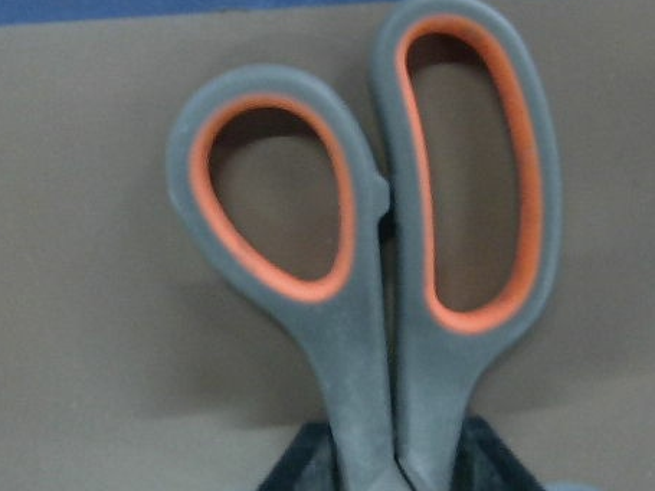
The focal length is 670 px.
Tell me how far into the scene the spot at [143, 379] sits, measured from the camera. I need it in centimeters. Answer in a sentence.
The camera sees the spot at [143, 379] at a depth of 15.6 cm.
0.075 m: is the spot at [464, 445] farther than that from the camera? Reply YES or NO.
YES.
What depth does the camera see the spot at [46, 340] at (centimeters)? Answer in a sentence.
Measured from the camera, the spot at [46, 340] is 15.4 cm away.
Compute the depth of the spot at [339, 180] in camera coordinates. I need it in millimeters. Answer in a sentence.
The camera sees the spot at [339, 180] at a depth of 141 mm.
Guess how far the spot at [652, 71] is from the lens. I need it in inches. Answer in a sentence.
The range from the camera to the spot at [652, 71] is 5.9 in.
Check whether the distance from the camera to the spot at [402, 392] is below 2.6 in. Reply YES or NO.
NO.
